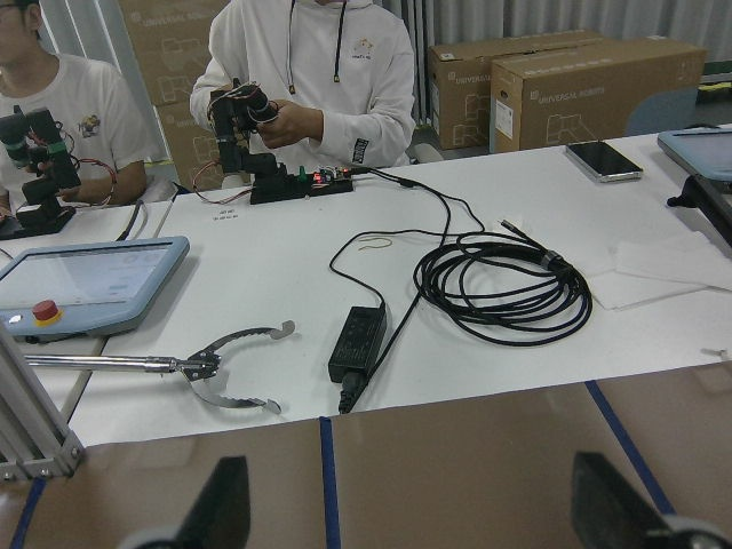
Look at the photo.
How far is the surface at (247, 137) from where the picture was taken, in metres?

1.031 m.

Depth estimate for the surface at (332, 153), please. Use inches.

50.1 in.

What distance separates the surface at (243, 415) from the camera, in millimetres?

580 mm.

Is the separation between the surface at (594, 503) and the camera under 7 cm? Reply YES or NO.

NO.

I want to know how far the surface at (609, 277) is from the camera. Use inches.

28.1 in.

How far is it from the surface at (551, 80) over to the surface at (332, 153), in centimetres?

154.2 cm.

